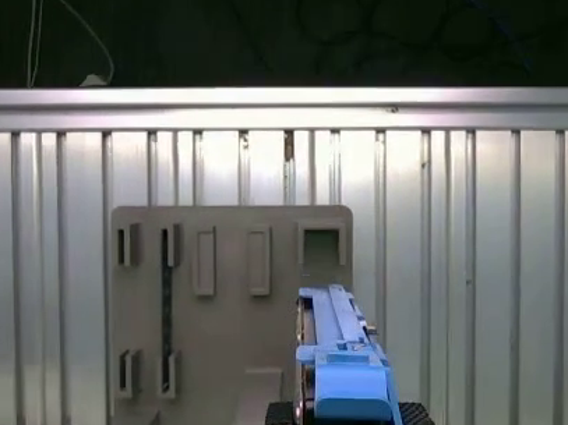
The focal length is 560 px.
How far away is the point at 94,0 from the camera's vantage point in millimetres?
1314

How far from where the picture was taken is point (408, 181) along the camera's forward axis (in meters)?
0.48

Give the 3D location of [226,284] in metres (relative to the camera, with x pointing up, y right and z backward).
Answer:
(-0.062, -0.049, -0.479)

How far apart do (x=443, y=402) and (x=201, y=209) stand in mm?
273

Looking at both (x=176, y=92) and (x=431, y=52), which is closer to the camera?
(x=176, y=92)

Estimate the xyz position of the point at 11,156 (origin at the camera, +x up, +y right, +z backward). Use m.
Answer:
(0.049, -0.239, -0.494)

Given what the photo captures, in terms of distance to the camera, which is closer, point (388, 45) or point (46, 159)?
point (46, 159)

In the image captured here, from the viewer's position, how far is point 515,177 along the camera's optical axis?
1.585 ft

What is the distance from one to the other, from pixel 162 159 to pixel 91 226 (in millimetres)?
86

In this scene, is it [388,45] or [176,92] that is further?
[388,45]

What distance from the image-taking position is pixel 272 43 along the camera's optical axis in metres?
1.29

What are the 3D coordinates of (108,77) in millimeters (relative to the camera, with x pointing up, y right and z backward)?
(318, -412, -1315)

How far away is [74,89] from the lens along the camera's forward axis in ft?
1.58

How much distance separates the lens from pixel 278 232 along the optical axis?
0.48 meters

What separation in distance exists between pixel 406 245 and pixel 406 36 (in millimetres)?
930

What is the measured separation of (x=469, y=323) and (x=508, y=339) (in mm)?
38

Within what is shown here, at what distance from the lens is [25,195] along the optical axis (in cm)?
49.3

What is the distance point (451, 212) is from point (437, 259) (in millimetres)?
44

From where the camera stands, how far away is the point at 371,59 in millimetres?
1286

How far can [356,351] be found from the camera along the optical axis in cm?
14.7

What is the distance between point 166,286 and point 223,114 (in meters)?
0.16
